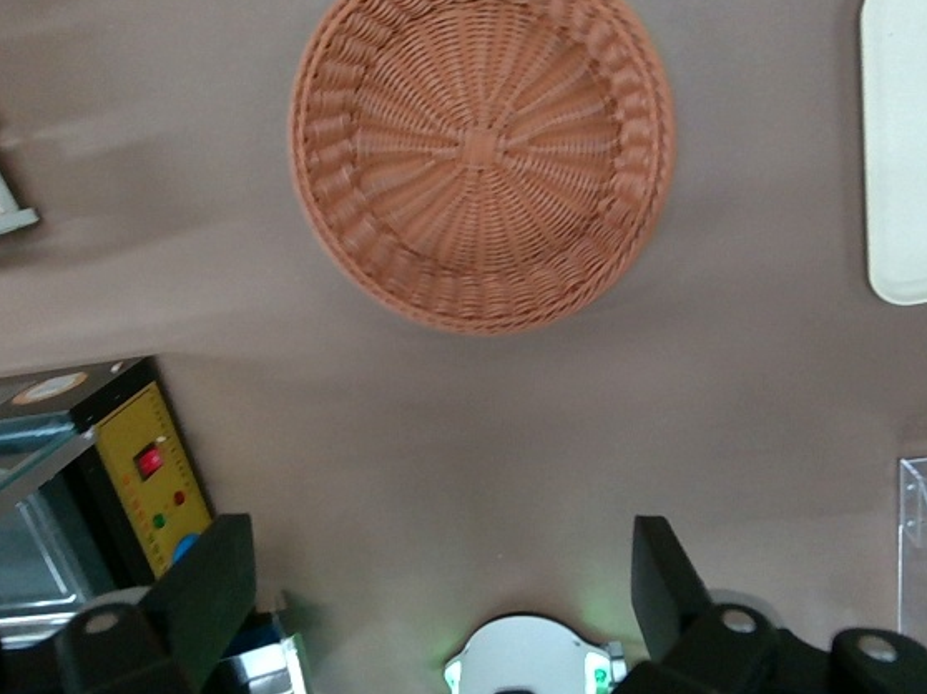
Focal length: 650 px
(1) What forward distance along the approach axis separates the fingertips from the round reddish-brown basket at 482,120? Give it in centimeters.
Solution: approx. 38.1 centimeters
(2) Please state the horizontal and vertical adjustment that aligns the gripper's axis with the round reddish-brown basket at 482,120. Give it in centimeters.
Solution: 0.3 centimeters right, 15.0 centimeters up
